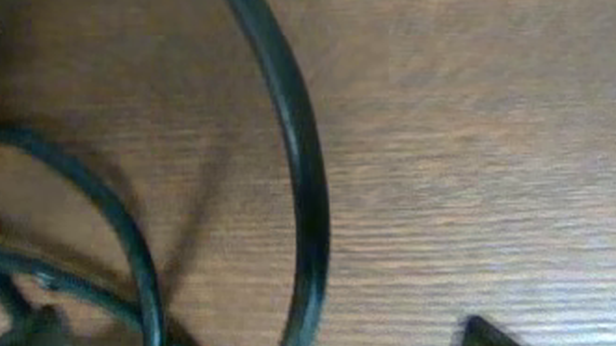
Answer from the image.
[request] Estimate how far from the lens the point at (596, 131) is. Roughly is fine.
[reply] 15cm
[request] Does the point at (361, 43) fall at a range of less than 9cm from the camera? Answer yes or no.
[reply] No
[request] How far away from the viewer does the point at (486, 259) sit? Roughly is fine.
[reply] 16cm
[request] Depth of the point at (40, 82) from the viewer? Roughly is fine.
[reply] 16cm
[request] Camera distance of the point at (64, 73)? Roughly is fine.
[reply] 16cm
